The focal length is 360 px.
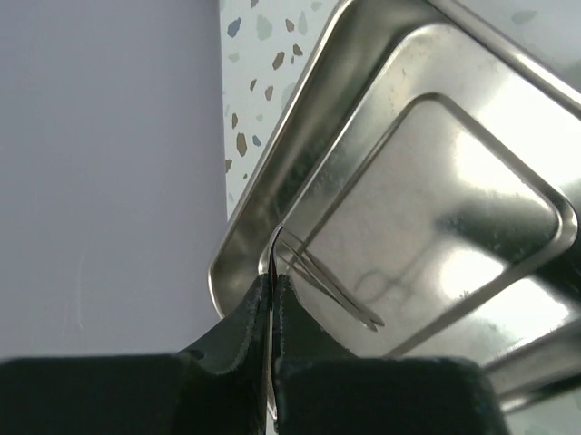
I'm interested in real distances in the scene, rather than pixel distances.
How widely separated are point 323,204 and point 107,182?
7.23 inches

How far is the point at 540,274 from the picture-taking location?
0.146 metres

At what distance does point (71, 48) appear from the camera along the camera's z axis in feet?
0.839

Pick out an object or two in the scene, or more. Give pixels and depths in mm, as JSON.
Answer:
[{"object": "tray", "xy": [454, 181], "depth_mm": 165}]

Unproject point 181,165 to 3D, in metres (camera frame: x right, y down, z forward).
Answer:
(-0.107, -0.051, 0.327)

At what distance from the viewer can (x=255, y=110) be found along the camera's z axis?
0.267 m

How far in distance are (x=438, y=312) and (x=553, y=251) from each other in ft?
0.205

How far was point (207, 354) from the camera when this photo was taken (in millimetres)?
71

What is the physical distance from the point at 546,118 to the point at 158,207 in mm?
290

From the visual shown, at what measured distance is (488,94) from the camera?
0.148 m

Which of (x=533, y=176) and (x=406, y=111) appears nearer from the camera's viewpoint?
(x=533, y=176)

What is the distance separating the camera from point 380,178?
0.195m

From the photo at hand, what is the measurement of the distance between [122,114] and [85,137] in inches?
1.32

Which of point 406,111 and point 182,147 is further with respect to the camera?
point 182,147

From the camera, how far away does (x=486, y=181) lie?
0.509ft

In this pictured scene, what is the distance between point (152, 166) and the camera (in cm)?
31.0

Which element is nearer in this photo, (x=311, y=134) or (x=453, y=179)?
(x=453, y=179)

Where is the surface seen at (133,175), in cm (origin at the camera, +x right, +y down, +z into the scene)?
(-13.9, -3.9, 30.1)
